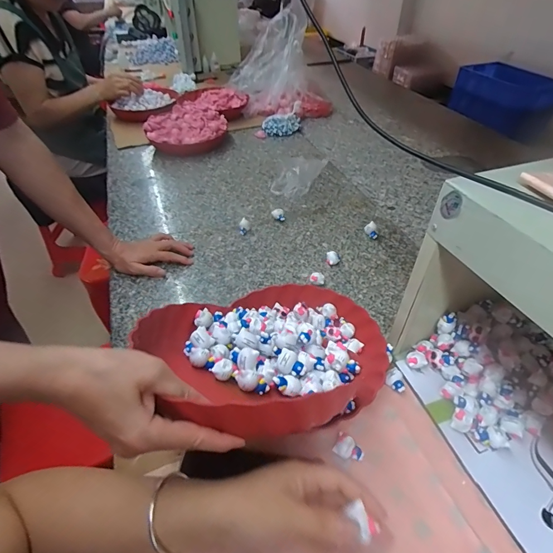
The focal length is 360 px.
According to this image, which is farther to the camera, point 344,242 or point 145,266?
point 344,242

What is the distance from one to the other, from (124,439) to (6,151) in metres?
0.521

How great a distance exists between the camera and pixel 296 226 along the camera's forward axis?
79.1 centimetres

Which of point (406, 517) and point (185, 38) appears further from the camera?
point (185, 38)

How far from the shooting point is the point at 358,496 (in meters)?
0.286

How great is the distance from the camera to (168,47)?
1733 mm

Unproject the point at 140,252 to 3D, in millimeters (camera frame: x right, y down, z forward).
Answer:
(-257, -46, 684)

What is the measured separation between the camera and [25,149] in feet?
1.882

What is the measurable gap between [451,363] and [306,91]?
1.061 meters

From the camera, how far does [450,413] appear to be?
1.477 feet

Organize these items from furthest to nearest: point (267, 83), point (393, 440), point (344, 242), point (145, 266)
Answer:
1. point (267, 83)
2. point (344, 242)
3. point (145, 266)
4. point (393, 440)

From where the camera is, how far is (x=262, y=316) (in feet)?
1.532

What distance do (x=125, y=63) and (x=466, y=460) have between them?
1932 millimetres

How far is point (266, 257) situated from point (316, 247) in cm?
10.7

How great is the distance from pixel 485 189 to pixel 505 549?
13.99 inches

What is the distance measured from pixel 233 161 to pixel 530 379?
85.7cm

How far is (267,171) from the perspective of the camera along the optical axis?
978 mm

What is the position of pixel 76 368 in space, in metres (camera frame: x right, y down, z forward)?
(-0.134, 0.062, 0.242)

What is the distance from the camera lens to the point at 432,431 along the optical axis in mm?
450

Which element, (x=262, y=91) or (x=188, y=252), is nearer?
(x=188, y=252)

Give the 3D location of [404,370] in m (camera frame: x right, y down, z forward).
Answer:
(0.179, 0.132, 0.505)

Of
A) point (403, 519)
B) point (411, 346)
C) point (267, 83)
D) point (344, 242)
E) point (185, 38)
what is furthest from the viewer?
point (185, 38)

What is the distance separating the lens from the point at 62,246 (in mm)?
1716
